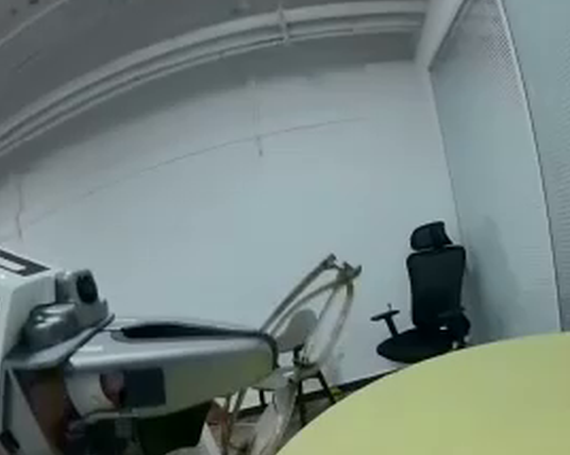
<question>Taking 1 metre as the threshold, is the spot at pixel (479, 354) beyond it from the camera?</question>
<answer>Nope.</answer>
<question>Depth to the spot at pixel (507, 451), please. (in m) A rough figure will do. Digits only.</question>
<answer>0.3</answer>
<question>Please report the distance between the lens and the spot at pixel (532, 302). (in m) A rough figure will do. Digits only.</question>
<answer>1.2</answer>
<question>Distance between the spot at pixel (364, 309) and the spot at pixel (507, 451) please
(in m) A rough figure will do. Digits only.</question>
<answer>2.1</answer>
